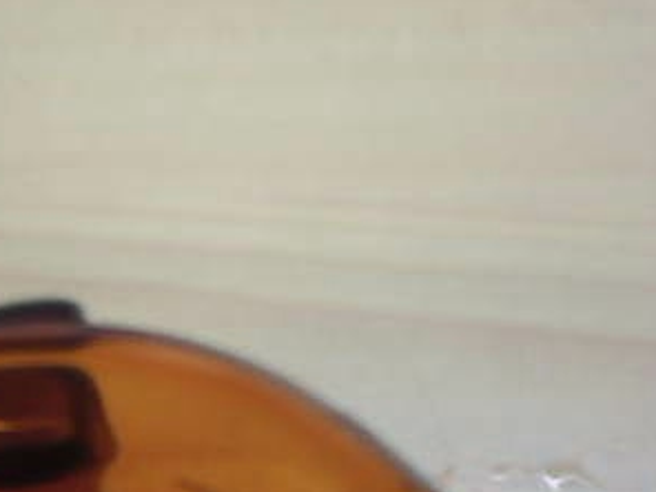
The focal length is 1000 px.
Input: Need depth of the surface at (504,236) from the camera. Answer in centimeters. Just the number.
Output: 16.1
Input: Judging from the image, how far is the surface at (315,116) from the surface at (78,47)? Answer in centimeters. Just the number.
Output: 5.8
Input: Figure out whether the surface at (411,1) or the surface at (391,260) is nearer the camera.
Output: surface at (391,260)
Input: Given the surface at (448,475) and the surface at (91,154), return the one closer to the camera.
Output: surface at (448,475)
Input: Say how far the surface at (448,475) is from the surface at (391,260). Answer in centimeters. Just the number.
Output: 3.8
